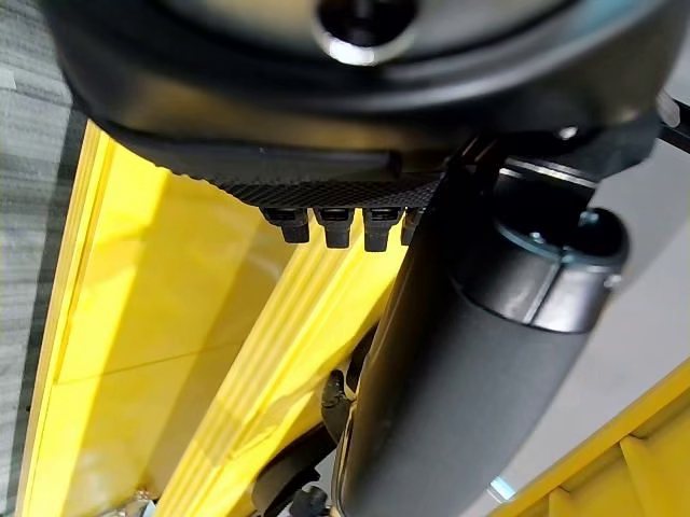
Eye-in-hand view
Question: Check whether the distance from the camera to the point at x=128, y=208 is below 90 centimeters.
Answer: yes

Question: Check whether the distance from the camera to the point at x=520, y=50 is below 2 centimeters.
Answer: no

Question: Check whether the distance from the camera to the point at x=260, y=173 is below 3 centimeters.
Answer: no

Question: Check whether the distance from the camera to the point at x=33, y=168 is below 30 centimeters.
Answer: no

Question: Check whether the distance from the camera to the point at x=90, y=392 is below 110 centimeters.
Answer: yes

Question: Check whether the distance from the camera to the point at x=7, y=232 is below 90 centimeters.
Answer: yes

